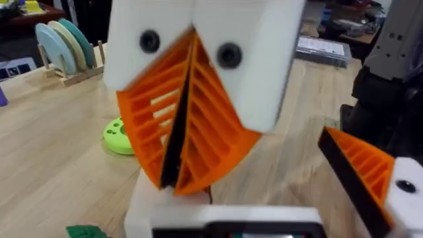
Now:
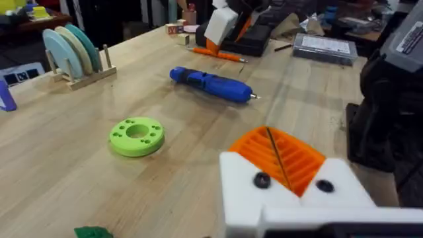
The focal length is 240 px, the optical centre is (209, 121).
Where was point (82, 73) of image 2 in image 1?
[76, 69]
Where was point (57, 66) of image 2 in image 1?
[49, 61]
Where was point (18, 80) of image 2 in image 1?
[8, 75]
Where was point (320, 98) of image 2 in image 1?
[315, 98]
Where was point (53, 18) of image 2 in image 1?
[46, 13]
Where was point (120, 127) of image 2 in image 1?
[114, 125]
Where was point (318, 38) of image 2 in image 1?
[313, 39]
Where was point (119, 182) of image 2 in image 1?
[113, 180]
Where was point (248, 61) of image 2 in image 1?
hidden
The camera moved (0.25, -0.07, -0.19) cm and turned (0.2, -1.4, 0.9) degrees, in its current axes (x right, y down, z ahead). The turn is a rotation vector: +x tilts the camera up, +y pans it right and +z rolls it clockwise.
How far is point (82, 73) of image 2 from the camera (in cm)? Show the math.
Same point in image 1: (76, 69)
Lens distortion: small
Corrected for the turn = (76, 69) rotated by (-0.2, 1.4, -0.9) degrees = (83, 73)
Disparity in x = 83 - 82 = 1 px, too small to triangulate
Estimated depth ≈ 54.9 cm
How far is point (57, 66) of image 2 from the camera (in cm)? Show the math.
Same point in image 1: (49, 61)
Lens distortion: small
Corrected for the turn = (49, 61) rotated by (-0.2, 1.4, -0.9) degrees = (57, 65)
Disparity in y = 65 - 66 = -1 px, too small to triangulate
Estimated depth ≈ 59.1 cm
